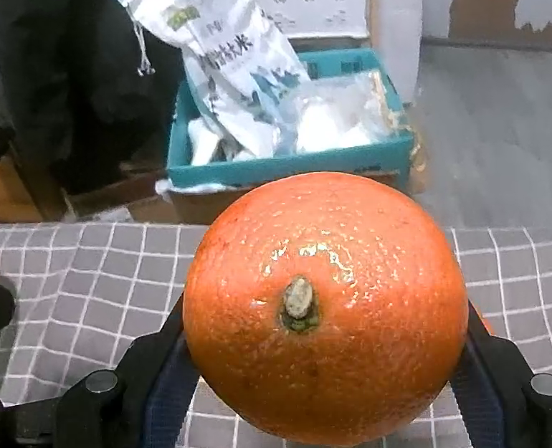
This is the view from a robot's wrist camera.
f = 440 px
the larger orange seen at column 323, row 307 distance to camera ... 8.1 centimetres
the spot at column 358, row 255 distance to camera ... 8.4 centimetres
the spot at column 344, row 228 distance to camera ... 8.7 centimetres
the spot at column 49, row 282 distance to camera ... 44.5 centimetres
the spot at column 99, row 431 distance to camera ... 6.8 centimetres
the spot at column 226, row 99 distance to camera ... 64.2 centimetres
